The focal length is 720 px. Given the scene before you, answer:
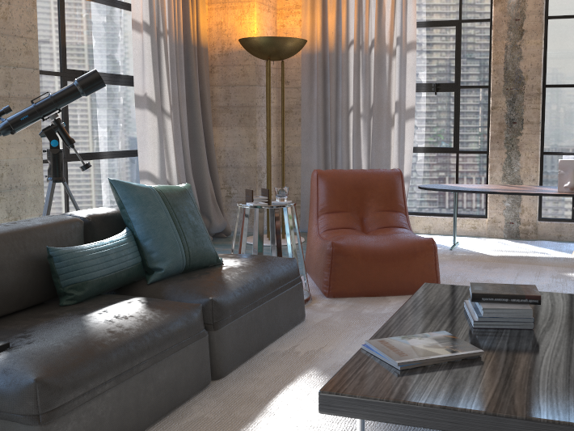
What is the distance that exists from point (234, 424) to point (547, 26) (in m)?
5.22

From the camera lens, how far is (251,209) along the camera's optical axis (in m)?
7.17

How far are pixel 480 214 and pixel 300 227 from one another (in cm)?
178

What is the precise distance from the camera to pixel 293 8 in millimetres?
7297

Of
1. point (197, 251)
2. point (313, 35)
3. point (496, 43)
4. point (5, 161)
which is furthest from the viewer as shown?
point (313, 35)

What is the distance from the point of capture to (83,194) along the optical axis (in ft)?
18.5

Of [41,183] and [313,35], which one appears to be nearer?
[41,183]

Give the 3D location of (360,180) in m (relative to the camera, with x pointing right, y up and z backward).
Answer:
(0.52, 0.25, -5.04)

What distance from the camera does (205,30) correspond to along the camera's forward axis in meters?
6.74

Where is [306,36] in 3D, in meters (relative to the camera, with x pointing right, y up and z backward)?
(0.20, 1.78, -7.10)

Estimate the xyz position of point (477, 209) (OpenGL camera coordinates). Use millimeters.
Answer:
(1856, 55, -6887)

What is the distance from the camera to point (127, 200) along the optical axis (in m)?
3.31

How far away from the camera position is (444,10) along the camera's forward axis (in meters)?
6.78

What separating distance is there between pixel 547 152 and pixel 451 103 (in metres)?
1.02

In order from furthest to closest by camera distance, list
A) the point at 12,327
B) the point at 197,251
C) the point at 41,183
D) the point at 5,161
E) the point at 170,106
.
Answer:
the point at 170,106 > the point at 41,183 > the point at 5,161 > the point at 197,251 > the point at 12,327

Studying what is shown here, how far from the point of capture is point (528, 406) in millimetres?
1938

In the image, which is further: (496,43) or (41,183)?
(496,43)

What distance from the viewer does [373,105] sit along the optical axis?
6.82 meters

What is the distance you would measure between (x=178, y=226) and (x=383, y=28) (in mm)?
4110

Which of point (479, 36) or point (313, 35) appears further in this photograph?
point (313, 35)

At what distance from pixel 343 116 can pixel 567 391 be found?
5.14 metres

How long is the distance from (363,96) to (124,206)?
404 centimetres

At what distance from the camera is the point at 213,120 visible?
284 inches
